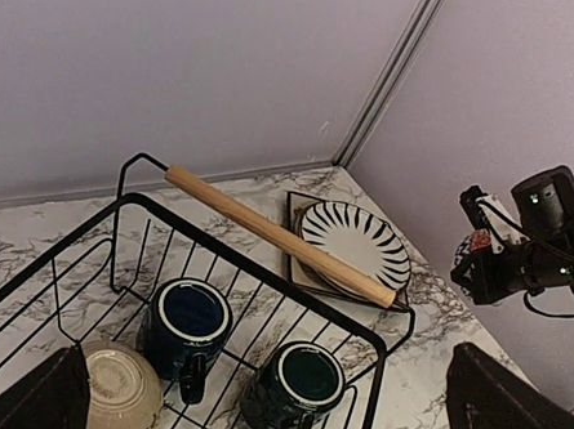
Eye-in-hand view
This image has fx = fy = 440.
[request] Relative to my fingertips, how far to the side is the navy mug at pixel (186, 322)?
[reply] It's 7.3 cm left.
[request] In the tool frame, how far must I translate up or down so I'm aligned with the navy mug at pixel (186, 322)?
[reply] Move the gripper 21.9 cm down.
